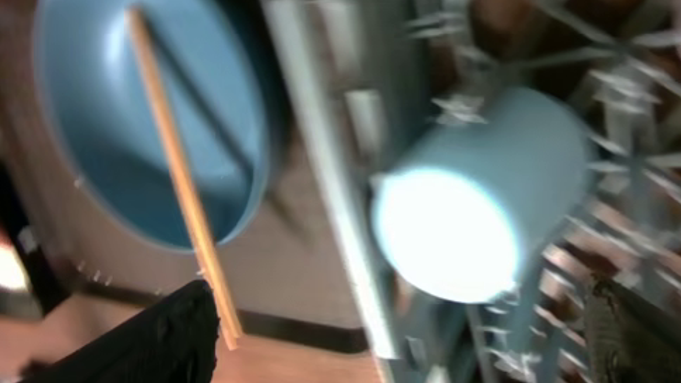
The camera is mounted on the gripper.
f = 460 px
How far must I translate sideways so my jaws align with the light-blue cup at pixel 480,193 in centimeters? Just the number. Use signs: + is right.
2.9
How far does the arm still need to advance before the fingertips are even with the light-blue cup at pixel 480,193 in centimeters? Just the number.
5.7
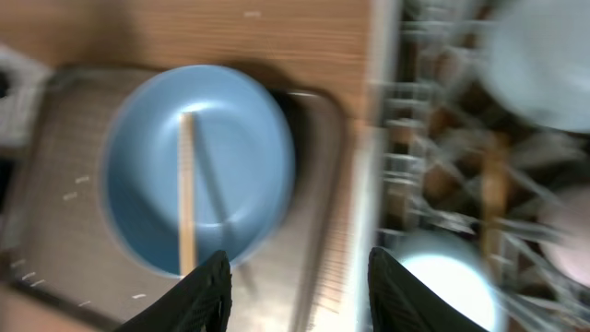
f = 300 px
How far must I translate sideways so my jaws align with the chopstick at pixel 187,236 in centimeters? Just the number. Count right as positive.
-11.4
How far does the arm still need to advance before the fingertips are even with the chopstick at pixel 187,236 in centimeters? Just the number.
18.6
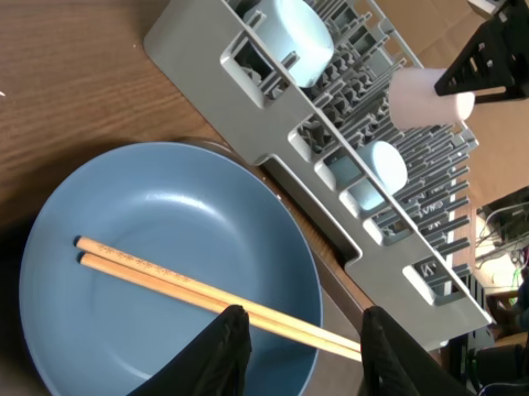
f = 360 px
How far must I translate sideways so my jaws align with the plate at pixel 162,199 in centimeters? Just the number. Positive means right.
-10.9
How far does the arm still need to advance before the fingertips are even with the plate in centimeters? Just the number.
17.7
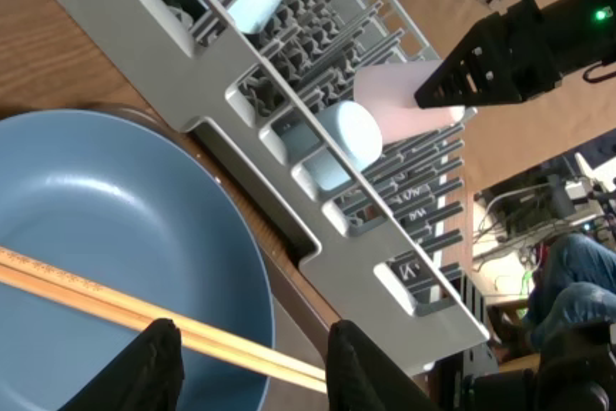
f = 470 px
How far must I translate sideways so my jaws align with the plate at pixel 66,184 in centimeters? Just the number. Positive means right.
-11.1
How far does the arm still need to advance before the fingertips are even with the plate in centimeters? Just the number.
17.7
